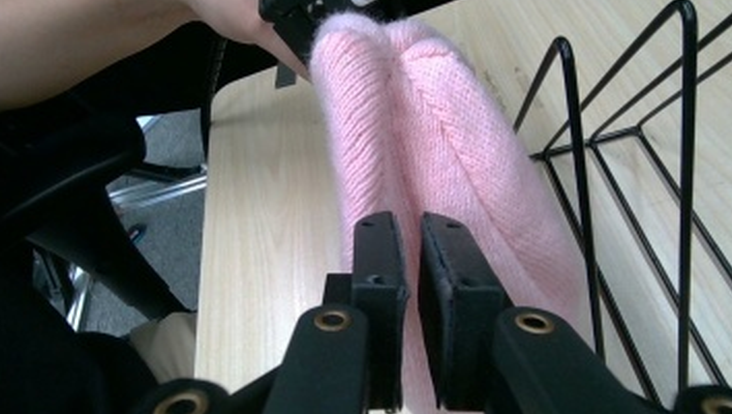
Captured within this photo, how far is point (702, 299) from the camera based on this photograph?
242mm

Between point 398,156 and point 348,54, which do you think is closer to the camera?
point 348,54

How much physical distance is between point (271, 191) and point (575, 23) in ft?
0.937

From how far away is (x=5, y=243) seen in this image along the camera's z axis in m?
0.405

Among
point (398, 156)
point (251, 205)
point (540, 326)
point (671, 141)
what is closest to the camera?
point (540, 326)

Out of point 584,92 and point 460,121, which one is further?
point 584,92

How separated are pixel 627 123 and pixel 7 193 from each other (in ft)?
1.696

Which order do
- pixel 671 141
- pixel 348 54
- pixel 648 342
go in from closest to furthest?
1. pixel 348 54
2. pixel 648 342
3. pixel 671 141

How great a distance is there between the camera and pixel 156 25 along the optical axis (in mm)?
309

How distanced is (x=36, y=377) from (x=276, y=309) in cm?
20.1

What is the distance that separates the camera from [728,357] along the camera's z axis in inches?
8.86

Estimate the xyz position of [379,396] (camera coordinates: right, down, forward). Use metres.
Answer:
(0.002, 0.034, 0.080)

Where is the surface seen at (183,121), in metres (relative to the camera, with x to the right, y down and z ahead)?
(-0.656, -0.307, 1.603)

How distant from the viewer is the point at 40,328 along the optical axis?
0.361 meters

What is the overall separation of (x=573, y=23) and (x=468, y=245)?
1.168 feet

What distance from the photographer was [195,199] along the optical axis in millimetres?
1385

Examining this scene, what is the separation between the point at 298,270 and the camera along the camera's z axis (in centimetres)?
32.4

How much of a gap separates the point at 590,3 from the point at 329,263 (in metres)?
0.307

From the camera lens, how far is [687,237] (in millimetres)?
156

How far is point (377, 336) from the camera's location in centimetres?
7.8

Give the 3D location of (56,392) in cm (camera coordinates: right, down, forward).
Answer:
(-24.1, 14.4, 34.0)

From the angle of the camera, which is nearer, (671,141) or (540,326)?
(540,326)

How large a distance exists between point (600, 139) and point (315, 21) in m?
0.205
